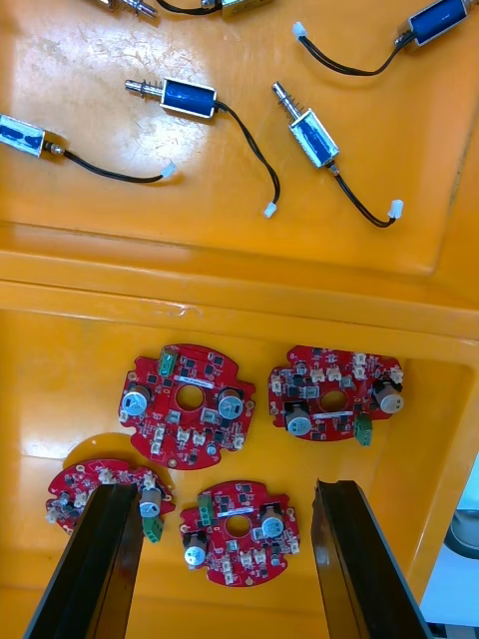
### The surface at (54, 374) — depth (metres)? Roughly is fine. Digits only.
0.28

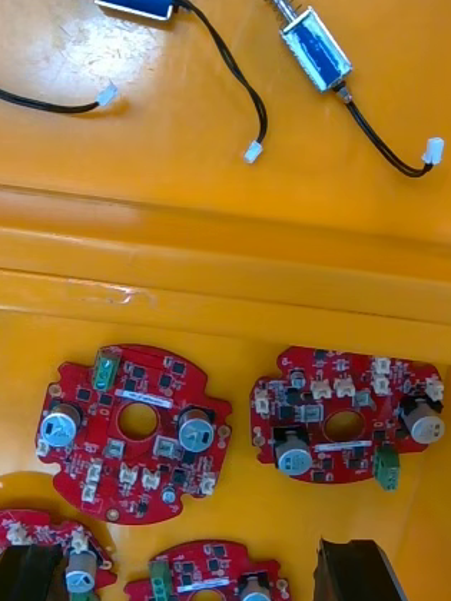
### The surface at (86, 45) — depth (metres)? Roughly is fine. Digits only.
0.23

